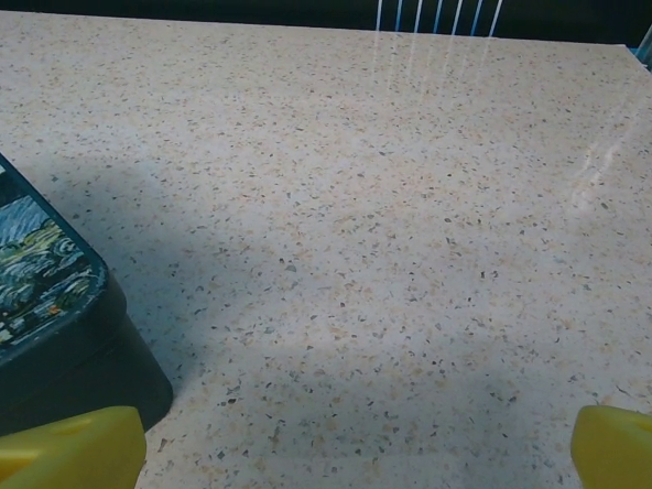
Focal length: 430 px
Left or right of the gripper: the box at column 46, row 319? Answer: Left
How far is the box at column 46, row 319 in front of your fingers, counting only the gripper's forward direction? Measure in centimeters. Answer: 1.7 cm
